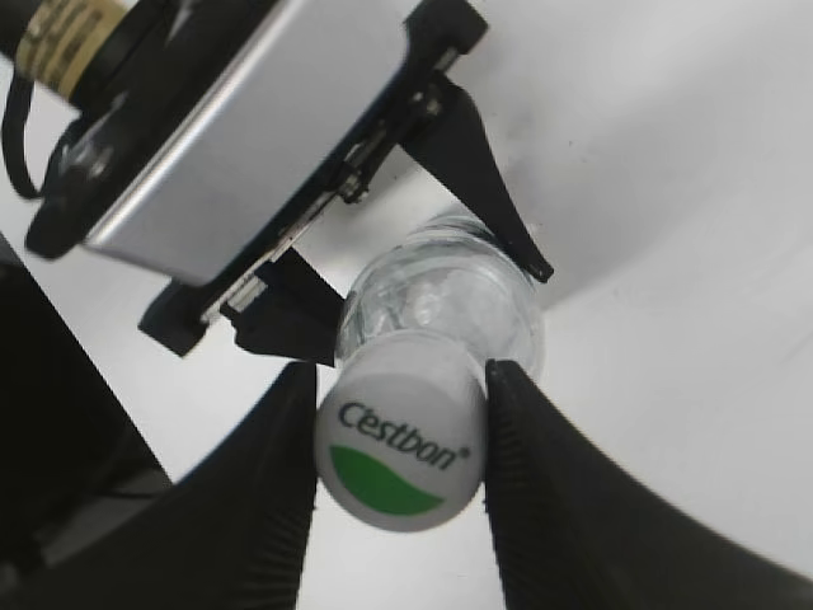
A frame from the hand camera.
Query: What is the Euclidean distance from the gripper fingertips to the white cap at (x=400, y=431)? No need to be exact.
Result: Roughly 21 millimetres
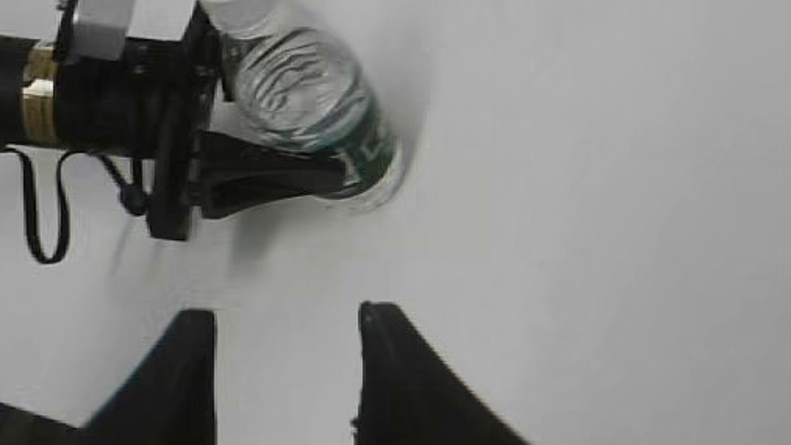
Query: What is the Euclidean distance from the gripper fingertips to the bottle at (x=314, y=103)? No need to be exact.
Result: Roughly 230 millimetres
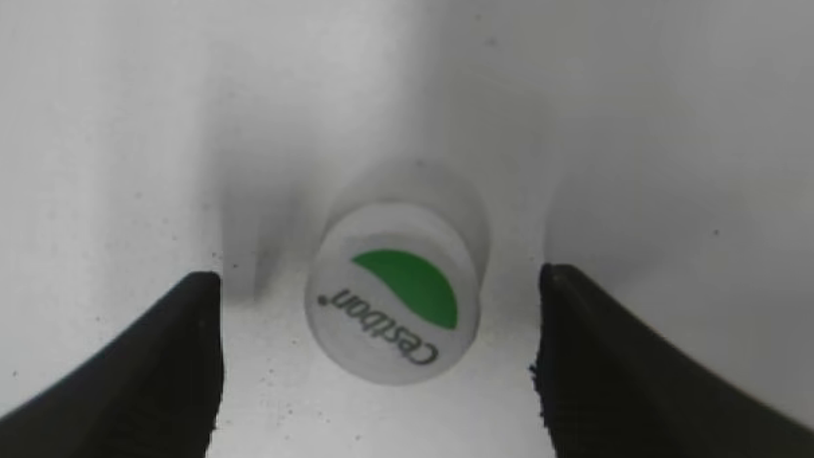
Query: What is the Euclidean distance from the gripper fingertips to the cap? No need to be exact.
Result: Roughly 15 millimetres
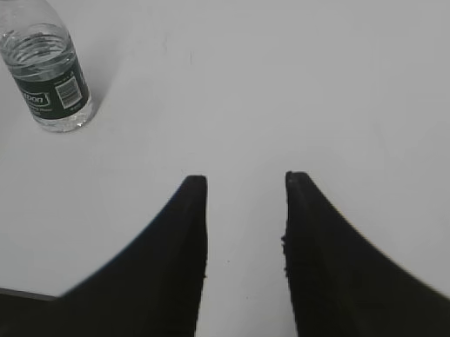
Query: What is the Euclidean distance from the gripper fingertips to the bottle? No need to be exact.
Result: Roughly 306 millimetres
